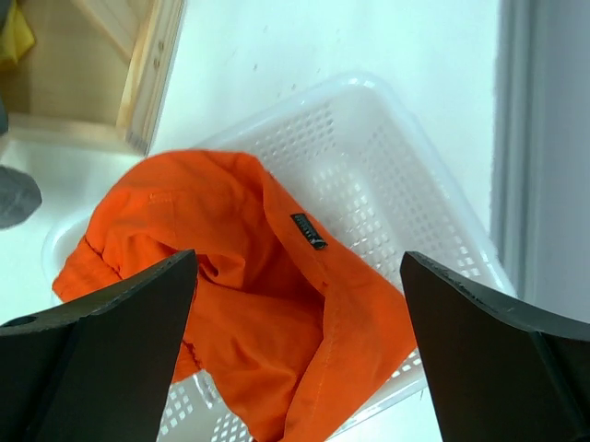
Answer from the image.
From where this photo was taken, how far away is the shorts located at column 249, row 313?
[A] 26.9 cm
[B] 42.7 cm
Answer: [A] 26.9 cm
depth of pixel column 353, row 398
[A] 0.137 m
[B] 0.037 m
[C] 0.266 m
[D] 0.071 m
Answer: [C] 0.266 m
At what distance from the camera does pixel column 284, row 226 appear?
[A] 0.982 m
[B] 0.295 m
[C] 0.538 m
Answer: [B] 0.295 m
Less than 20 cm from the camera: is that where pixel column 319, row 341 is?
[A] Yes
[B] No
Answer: [B] No
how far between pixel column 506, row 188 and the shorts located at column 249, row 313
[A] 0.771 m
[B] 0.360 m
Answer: [B] 0.360 m
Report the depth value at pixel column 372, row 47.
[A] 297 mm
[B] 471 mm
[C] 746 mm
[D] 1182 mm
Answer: [B] 471 mm
